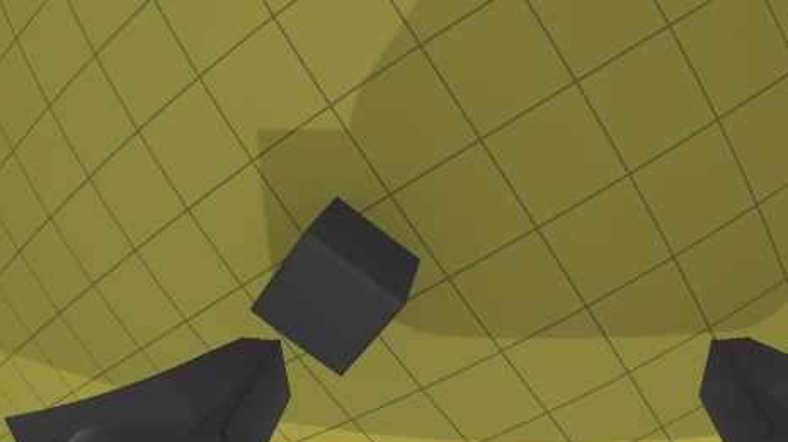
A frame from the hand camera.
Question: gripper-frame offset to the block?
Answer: That's 2.7cm left, 1.9cm up and 0.1cm back.

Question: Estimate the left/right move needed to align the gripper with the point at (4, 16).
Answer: Looks like 12.4cm left.

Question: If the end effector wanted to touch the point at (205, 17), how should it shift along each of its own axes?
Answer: Move the gripper 5.9cm left, 6.5cm up and 2.1cm forward.

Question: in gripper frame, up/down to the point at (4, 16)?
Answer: A correction of 7.2cm up.

